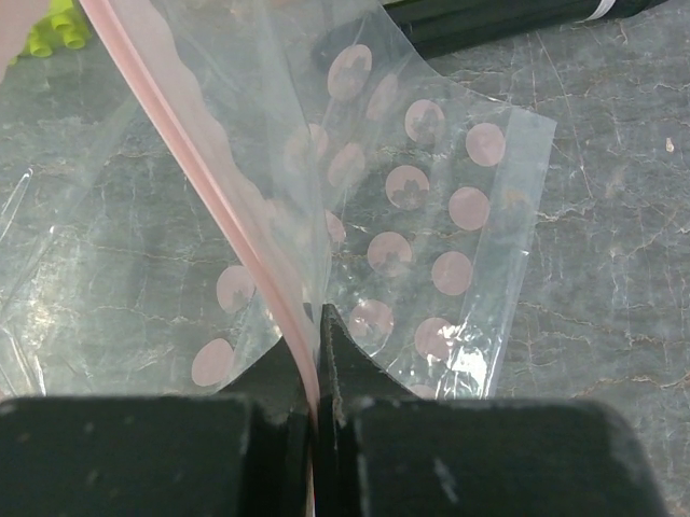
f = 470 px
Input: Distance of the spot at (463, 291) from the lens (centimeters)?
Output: I'd estimate 28.0cm.
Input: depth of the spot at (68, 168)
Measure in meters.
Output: It's 0.225m away.
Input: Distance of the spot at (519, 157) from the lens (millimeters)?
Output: Close to 290mm.
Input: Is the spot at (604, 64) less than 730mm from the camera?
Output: yes
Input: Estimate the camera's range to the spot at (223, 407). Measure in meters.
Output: Approximately 0.034m.
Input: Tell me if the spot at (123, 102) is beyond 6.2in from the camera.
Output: yes
